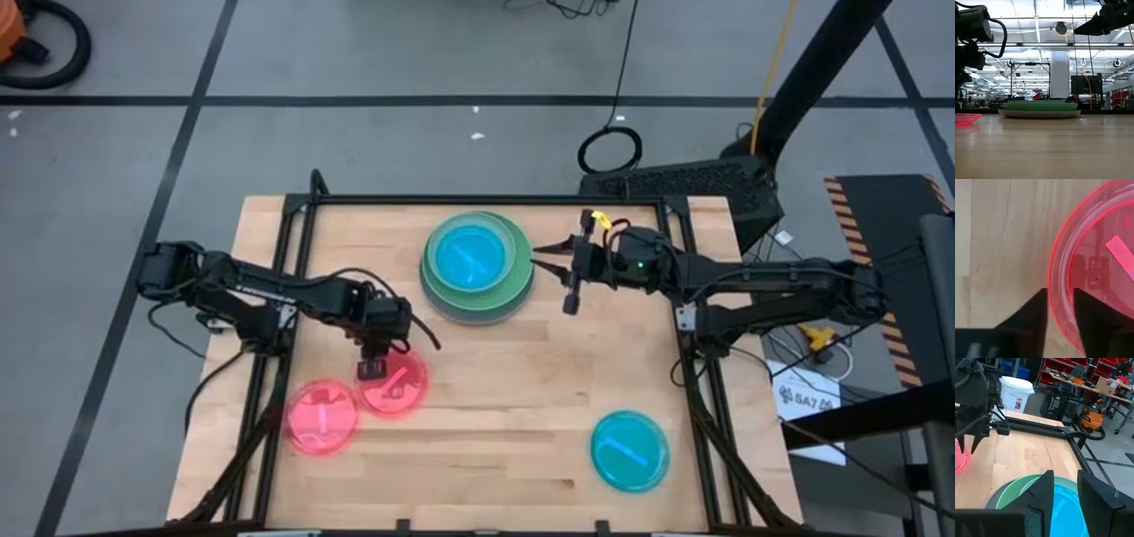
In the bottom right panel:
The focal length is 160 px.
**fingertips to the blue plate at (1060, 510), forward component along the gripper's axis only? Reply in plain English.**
To be level with the blue plate at (1060, 510), the gripper must still advance 19.4cm.

